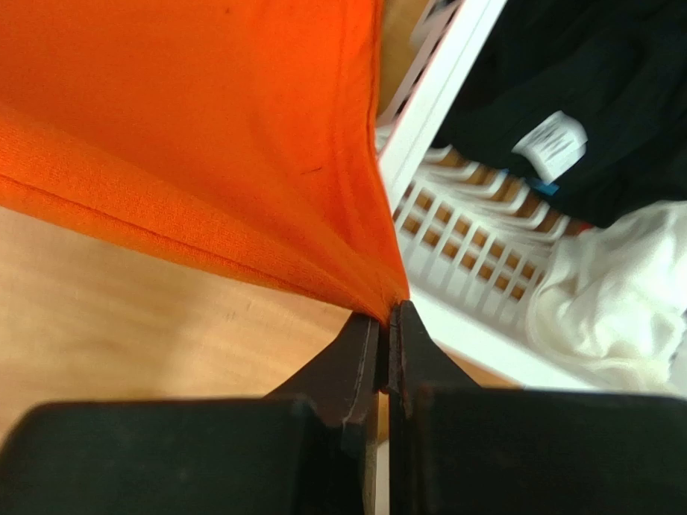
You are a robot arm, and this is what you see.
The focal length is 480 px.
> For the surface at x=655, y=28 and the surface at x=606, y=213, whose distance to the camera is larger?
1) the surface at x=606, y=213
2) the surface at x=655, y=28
1)
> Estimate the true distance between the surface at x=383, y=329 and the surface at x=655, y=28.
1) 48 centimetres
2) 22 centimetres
2)
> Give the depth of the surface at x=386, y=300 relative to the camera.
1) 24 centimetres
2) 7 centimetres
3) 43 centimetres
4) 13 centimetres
4)
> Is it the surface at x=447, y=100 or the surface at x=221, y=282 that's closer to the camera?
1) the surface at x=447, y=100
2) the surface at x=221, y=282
1)
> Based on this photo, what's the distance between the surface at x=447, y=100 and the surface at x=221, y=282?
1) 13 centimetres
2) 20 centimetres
2)
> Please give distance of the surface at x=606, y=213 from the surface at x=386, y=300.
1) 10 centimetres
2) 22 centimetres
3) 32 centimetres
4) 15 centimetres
2)
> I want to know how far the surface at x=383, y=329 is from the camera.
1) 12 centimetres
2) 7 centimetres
1)
